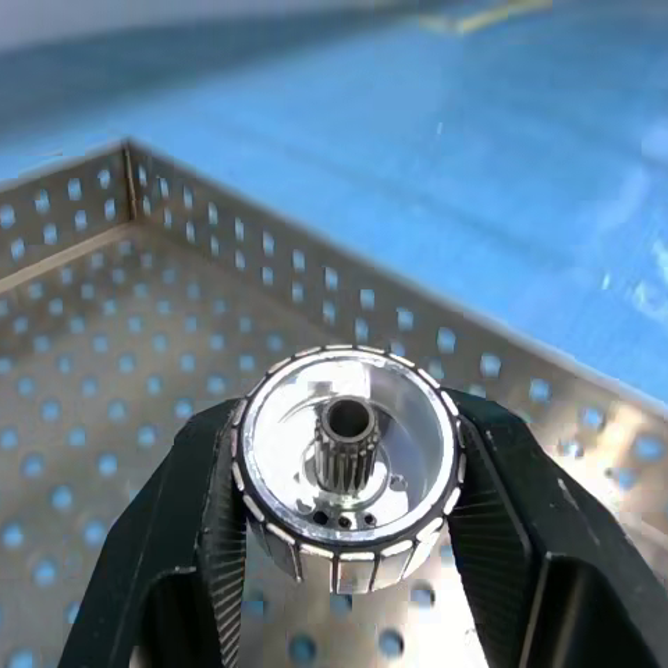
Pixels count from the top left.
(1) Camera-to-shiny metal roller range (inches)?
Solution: 3.3
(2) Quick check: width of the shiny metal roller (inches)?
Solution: 1.4
